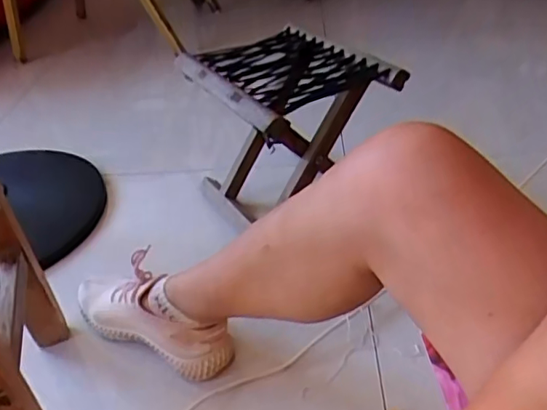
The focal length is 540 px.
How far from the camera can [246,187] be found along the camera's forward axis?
0.984 metres

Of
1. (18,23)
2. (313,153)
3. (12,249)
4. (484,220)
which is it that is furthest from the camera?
(18,23)

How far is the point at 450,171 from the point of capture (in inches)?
14.43

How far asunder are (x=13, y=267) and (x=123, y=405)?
0.705ft

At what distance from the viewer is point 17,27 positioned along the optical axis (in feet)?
5.252

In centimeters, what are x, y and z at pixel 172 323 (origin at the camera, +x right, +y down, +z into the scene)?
(-12.2, 14.3, 65.3)

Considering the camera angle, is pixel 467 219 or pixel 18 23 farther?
pixel 18 23

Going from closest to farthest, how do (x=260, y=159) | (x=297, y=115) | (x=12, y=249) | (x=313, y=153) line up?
(x=12, y=249) → (x=297, y=115) → (x=313, y=153) → (x=260, y=159)

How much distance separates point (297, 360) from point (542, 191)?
60.1 cm

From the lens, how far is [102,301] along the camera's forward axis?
71.9cm

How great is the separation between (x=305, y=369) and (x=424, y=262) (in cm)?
34.3

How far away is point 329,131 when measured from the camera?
32.24 inches

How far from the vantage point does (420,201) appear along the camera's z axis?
1.205 feet

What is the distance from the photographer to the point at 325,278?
461mm

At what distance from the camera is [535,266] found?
35.9 cm

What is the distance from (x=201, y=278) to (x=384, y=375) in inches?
10.09

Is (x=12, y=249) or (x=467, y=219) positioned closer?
(x=467, y=219)

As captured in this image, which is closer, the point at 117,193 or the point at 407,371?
the point at 407,371

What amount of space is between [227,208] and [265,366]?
0.341 meters

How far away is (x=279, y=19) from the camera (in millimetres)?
1937

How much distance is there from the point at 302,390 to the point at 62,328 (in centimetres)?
33.2

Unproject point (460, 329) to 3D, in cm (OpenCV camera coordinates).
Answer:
(13.3, 8.9, 38.5)

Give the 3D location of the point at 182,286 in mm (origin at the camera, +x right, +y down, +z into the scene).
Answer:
(-106, 96, 634)
